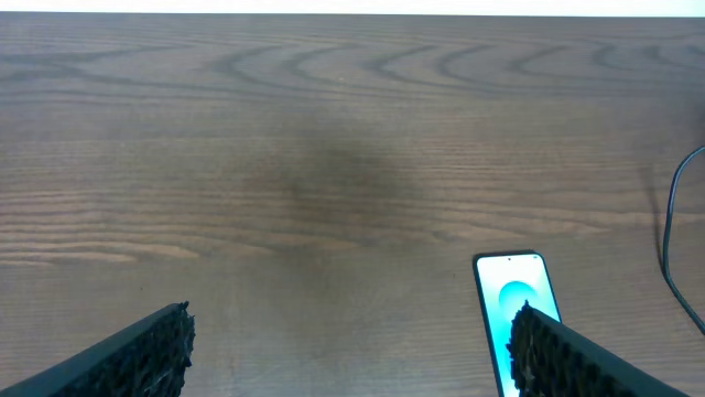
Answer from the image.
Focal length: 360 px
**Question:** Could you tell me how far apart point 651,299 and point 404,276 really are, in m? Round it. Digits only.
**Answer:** 0.26

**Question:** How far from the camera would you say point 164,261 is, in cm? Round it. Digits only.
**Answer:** 35

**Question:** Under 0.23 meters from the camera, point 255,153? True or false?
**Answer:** False

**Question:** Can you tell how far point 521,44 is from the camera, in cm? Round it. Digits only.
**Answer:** 52

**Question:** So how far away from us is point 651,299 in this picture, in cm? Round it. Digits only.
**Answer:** 37

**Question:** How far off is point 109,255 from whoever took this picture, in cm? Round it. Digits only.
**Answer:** 35

